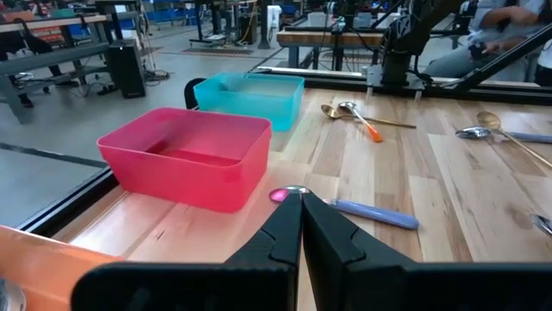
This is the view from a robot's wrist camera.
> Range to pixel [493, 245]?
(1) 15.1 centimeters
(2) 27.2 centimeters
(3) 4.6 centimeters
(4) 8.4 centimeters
(2)
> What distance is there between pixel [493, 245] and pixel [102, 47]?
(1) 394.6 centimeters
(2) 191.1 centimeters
(1)
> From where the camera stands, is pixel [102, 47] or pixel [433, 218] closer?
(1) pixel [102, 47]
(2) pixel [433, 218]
(2)
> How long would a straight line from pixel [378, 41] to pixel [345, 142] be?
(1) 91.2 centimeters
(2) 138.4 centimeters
(2)
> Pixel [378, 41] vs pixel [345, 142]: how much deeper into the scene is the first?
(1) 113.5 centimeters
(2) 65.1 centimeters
(1)
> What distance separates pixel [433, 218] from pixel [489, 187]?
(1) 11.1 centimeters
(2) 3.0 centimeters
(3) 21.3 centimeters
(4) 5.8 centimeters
(1)
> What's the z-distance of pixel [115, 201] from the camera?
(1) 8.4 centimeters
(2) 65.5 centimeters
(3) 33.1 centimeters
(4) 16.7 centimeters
(3)
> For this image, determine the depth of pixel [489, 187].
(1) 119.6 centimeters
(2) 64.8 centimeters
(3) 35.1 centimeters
(3)
